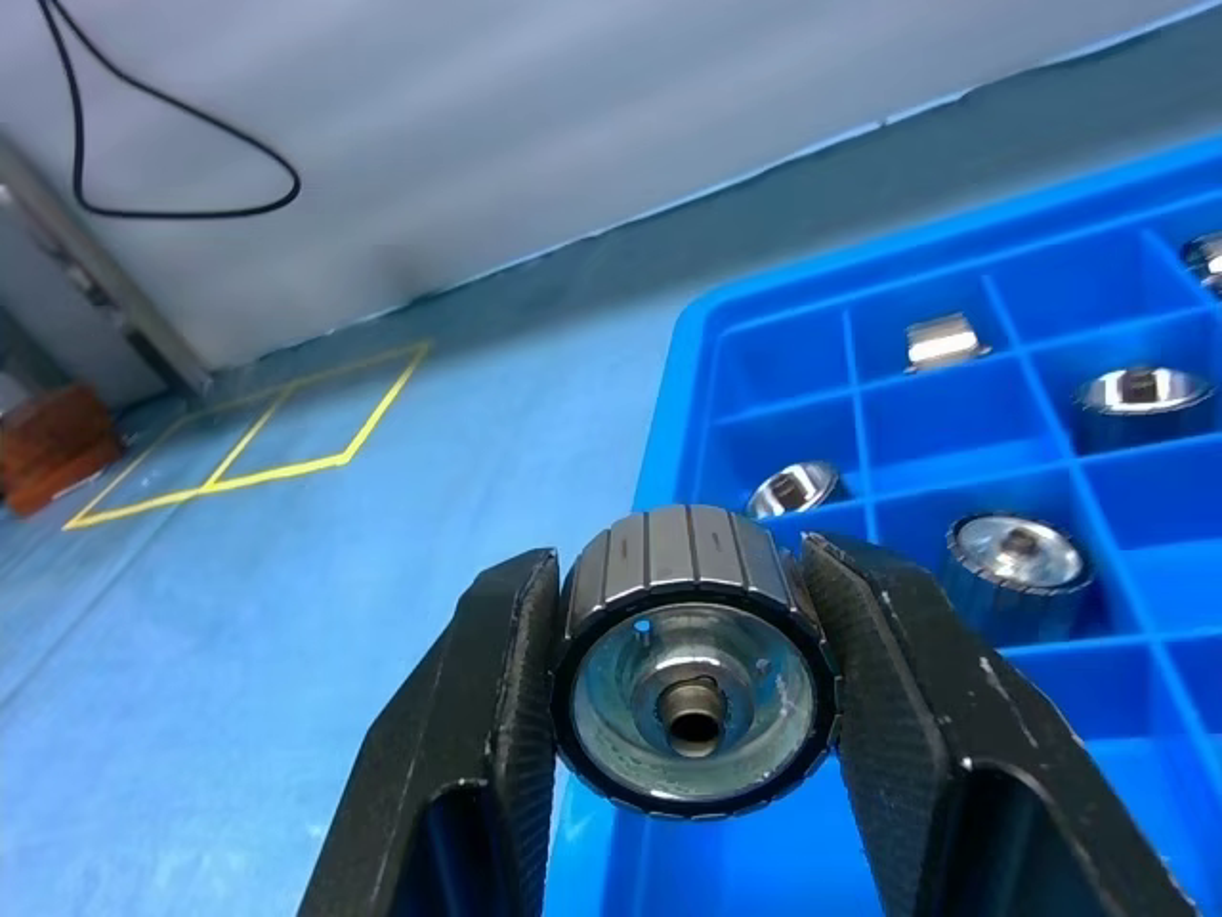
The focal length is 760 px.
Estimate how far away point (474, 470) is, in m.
0.431
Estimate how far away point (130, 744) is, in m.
0.364
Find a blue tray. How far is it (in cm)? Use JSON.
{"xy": [1070, 518], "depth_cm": 20.0}
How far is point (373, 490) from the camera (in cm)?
46.2
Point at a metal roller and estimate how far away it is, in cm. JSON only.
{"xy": [692, 694], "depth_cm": 8.3}
